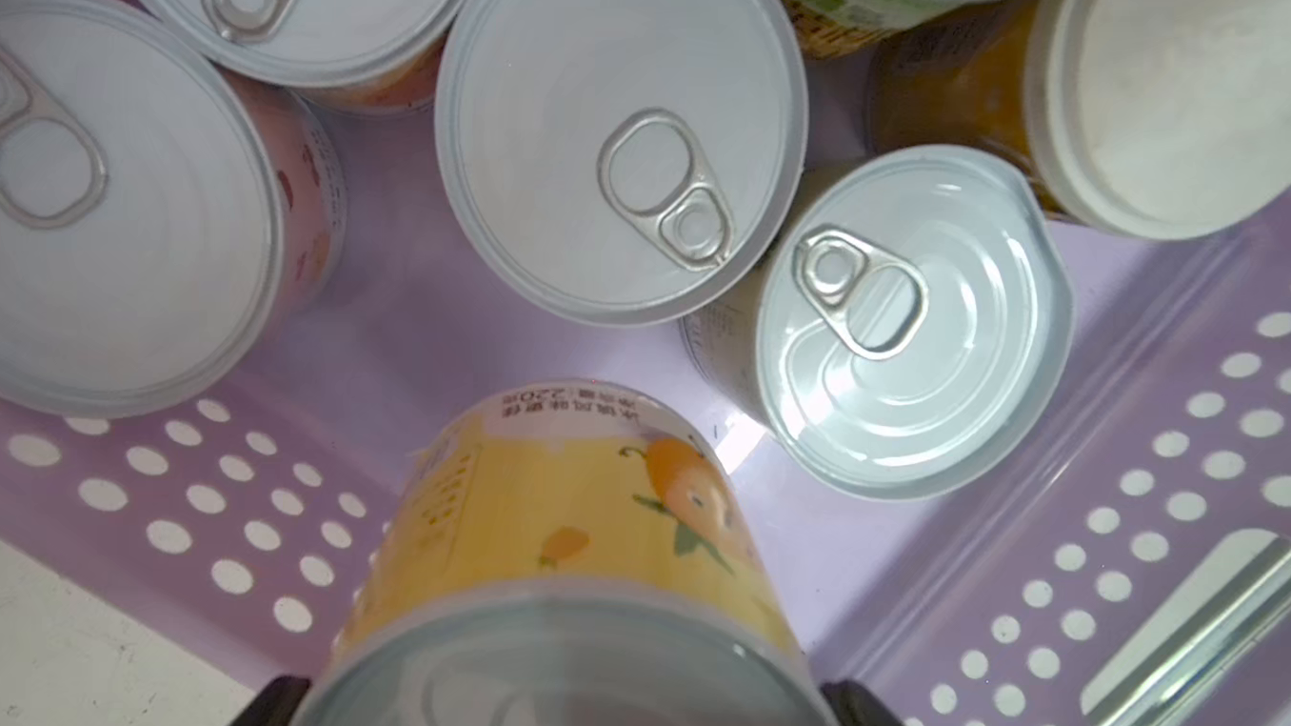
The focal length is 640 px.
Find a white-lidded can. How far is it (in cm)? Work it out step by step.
Pixel: (618, 76)
Opposite edges: (436, 115), (806, 115)
Size in pixels = 806 - 436 = 370 px
Actual size ~ 7.6 cm
Distance = focal length * actual size / size in pixels = 640 * 7.6 / 370 = 13.1 cm
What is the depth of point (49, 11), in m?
0.117
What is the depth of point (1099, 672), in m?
0.185
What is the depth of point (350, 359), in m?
0.195
